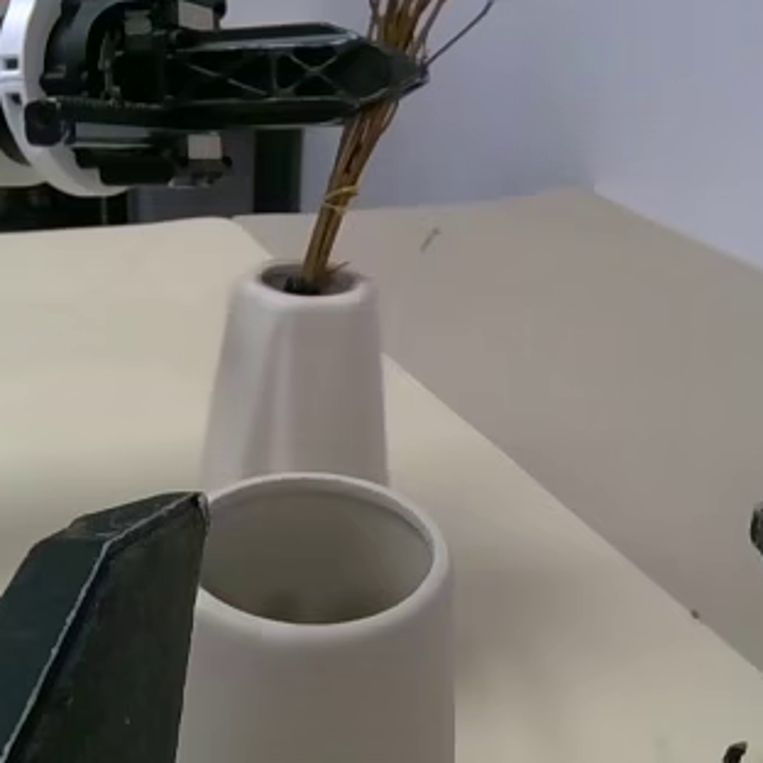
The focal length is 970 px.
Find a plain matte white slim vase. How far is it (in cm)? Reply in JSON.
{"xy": [302, 382], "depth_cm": 29.4}
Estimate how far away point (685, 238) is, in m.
0.92
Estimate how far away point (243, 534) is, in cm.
21.1
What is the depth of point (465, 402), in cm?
56.3
